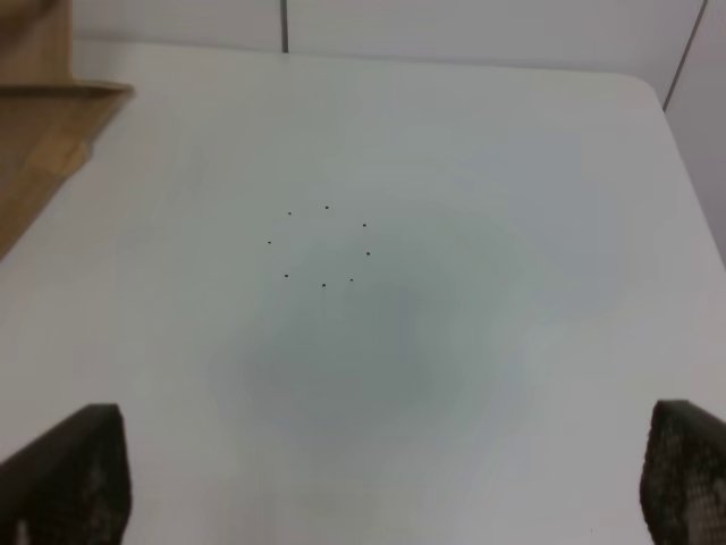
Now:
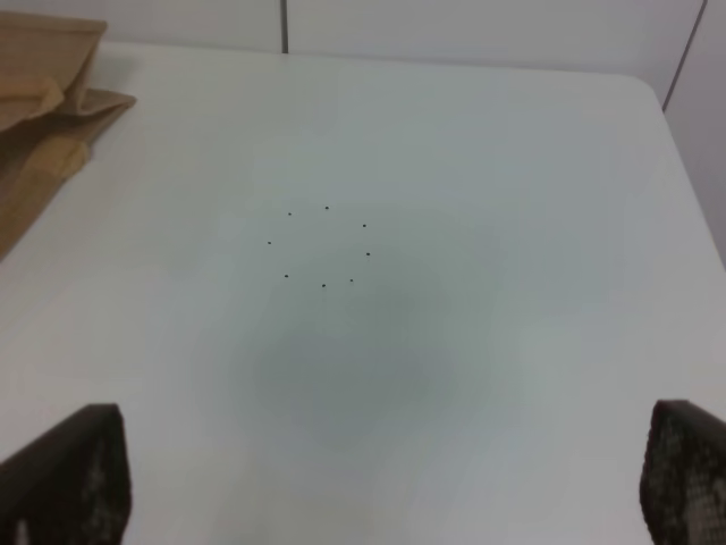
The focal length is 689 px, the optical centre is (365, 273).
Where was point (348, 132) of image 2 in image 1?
[348, 131]
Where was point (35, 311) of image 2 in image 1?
[34, 310]
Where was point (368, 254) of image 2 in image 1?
[367, 254]
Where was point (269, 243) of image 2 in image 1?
[269, 242]
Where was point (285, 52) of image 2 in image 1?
[285, 51]
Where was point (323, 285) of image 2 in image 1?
[323, 285]
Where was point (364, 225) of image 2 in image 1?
[364, 224]
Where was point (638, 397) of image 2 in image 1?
[638, 398]
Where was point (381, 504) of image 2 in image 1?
[381, 505]
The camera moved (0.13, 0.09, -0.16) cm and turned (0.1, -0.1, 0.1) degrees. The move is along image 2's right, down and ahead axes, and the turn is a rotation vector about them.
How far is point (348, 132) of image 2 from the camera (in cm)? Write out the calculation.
Same point in image 1: (348, 131)
Lens distortion: small
Without the rotation = (348, 131) rotated by (-0.1, 0.1, -0.1) degrees = (349, 132)
Disparity in x = 349 − 348 = 1 px, too small to triangulate
Depth by eye ≈ 62.5 cm
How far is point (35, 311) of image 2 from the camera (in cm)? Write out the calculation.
Same point in image 1: (34, 310)
Lens distortion: small
Without the rotation = (34, 310) rotated by (-0.1, 0.1, -0.1) degrees = (36, 312)
Disparity in x = 36 − 35 = 1 px, too small to triangulate
Depth by eye ≈ 47.5 cm
